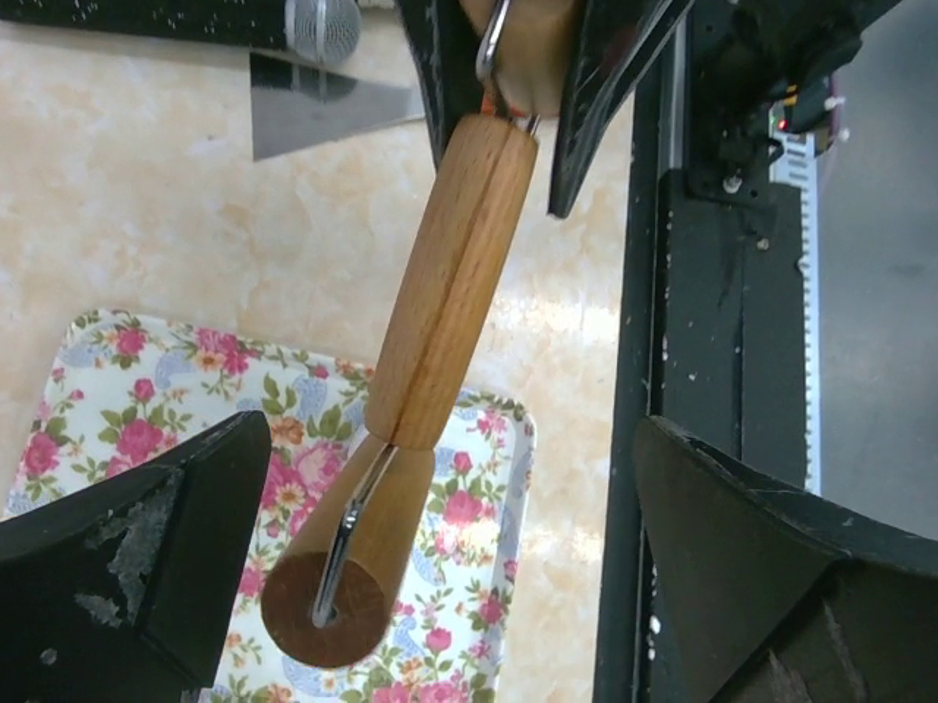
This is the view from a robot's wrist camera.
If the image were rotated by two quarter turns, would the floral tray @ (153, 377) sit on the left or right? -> Right.
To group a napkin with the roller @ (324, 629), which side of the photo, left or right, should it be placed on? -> Left.
